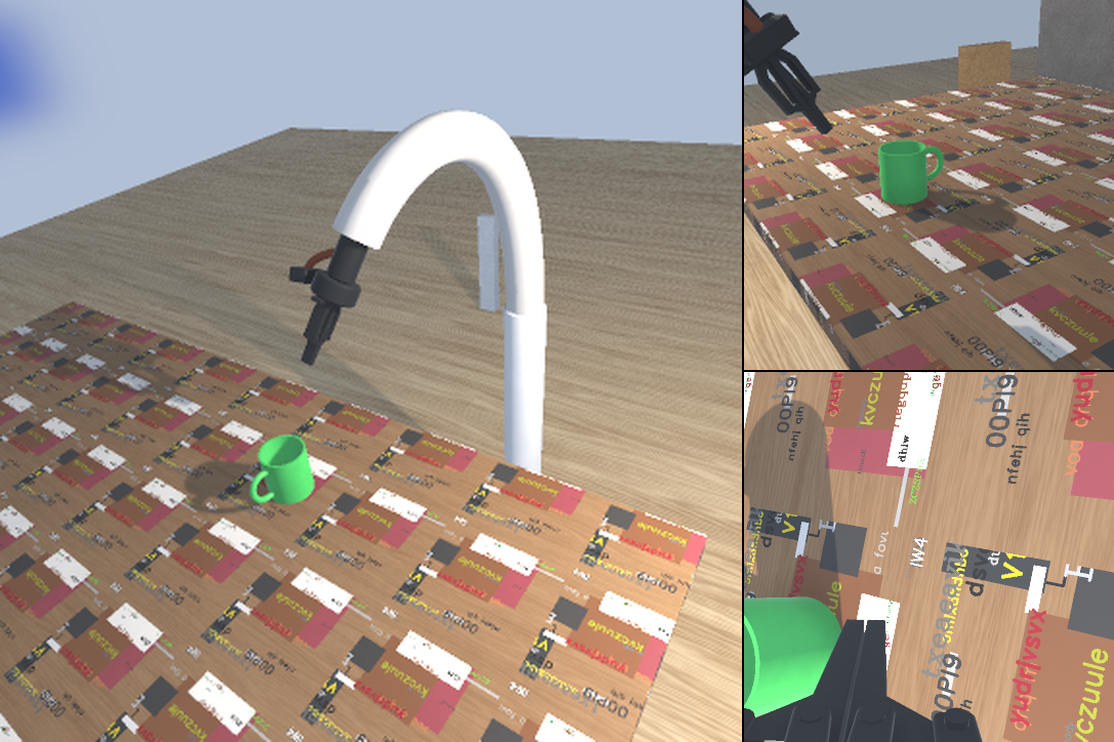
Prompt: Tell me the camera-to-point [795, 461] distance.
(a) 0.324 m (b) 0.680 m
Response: (a) 0.324 m

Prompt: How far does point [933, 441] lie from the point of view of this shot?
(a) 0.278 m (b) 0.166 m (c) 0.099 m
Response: (a) 0.278 m

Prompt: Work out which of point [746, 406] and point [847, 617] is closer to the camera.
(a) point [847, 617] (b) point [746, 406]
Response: (a) point [847, 617]

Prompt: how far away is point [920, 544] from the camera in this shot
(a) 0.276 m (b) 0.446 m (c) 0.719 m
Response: (a) 0.276 m

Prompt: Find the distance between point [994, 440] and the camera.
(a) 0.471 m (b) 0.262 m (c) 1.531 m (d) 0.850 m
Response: (b) 0.262 m

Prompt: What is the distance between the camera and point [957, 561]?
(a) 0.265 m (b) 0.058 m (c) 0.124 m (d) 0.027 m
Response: (a) 0.265 m

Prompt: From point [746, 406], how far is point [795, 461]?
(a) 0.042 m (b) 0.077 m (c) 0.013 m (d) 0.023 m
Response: (b) 0.077 m

